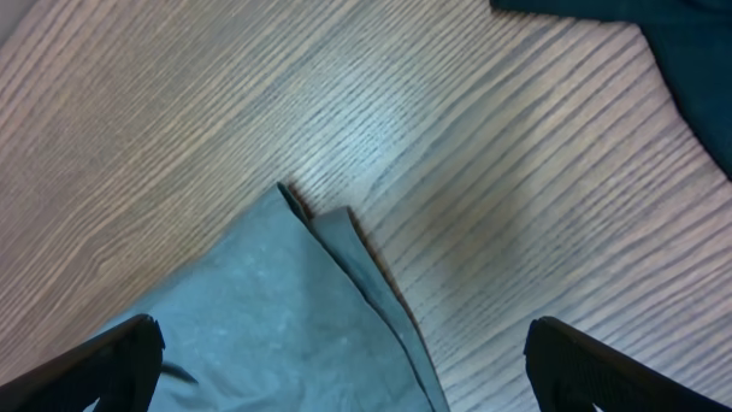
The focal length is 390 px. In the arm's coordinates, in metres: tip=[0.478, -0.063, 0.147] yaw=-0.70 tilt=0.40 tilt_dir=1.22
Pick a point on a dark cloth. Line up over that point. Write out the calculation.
Dark cloth: pixel (679, 7)
Spot straight below the gripper: (379, 235)
Offset right in the picture ≈ 0.161 m
Offset up in the picture ≈ 0.129 m
Picture right, in the arm's axes = (cos(yaw), sin(yaw)) = (cos(-0.70), sin(-0.70)) = (0.765, -0.644)
Picture up, in the arm's axes = (-sin(yaw), cos(yaw)) = (0.644, 0.765)
Move = offset right × picture right + offset up × picture up = 0.161 × (0.765, -0.644) + 0.129 × (0.644, 0.765) = (0.206, -0.005) m
New position = tip + move = (0.478, -0.063) + (0.206, -0.005) = (0.684, -0.068) m
Distance to move = √(0.206² + (-0.005)²) = 0.206 m
Lined up before the move (within 0.02 m)? 0.206 ≥ 0.02, so no
